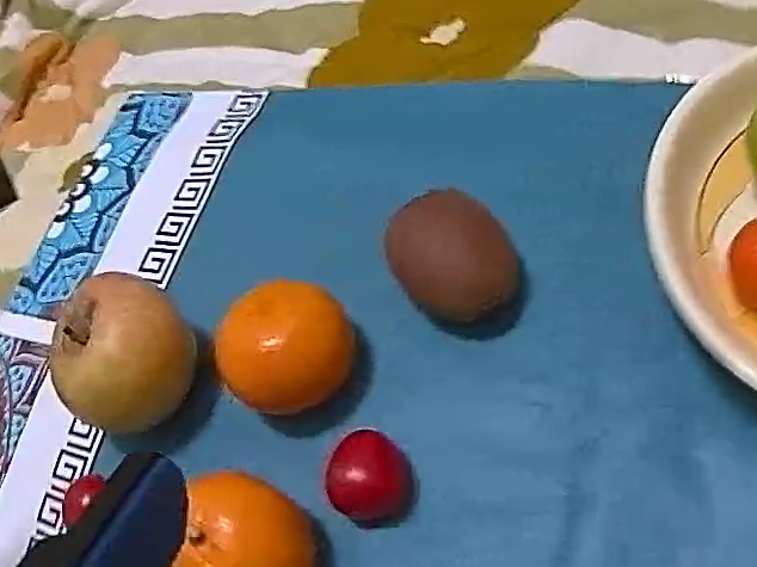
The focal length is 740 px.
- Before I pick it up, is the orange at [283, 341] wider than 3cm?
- Yes.
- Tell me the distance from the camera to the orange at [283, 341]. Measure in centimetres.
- 27.8cm.
